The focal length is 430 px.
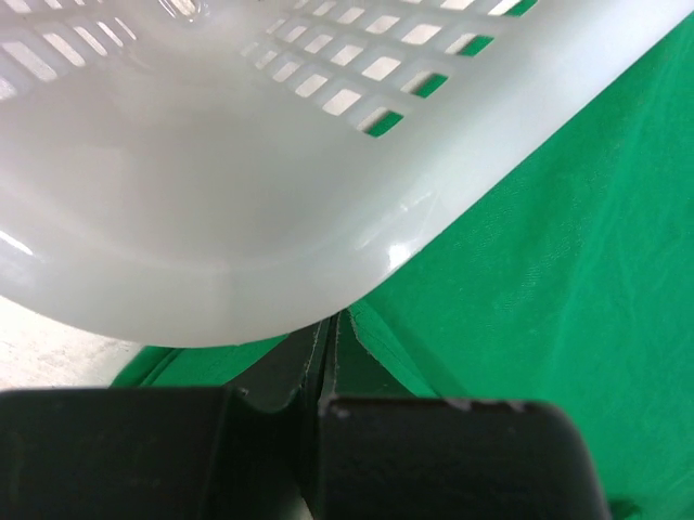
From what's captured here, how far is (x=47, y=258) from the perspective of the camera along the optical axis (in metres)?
0.056

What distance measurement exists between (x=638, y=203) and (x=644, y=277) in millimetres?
60

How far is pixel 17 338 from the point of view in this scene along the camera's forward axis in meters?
0.152

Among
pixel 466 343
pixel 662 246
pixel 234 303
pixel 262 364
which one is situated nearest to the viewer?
pixel 234 303

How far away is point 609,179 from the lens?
228 mm

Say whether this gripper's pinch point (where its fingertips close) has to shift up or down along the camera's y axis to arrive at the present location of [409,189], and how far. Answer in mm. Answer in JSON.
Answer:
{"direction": "up", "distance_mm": 29}

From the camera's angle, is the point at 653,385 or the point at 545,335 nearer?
the point at 545,335

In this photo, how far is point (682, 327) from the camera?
31.8cm

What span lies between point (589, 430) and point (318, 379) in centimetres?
33.1

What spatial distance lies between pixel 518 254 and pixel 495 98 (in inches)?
7.08

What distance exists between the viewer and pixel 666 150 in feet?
0.770

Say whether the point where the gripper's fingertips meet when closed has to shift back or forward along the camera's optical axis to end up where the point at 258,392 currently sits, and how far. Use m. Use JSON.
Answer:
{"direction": "back", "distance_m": 0.076}

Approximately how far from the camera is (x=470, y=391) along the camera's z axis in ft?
0.859

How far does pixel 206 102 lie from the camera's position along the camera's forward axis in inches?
5.88

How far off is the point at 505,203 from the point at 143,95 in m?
0.168

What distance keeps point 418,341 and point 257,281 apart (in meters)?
0.181

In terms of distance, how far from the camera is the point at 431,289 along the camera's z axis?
0.735ft

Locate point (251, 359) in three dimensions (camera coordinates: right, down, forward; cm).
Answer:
(-4.3, 4.3, 19.6)

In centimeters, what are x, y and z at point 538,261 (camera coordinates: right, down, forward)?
(10.8, -0.2, 23.6)

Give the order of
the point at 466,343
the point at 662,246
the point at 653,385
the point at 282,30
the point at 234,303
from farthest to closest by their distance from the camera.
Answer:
the point at 653,385 > the point at 662,246 > the point at 466,343 > the point at 282,30 > the point at 234,303

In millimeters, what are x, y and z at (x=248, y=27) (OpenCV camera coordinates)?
(-34, -84, 149)

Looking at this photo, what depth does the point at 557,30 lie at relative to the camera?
67mm

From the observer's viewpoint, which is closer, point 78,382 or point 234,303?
point 234,303

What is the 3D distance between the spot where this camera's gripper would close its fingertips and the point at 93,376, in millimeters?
100

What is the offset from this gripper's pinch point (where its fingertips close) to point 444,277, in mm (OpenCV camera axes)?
(57, -10, 74)

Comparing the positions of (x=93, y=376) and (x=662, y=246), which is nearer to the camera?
(x=93, y=376)

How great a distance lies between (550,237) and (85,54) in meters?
0.223
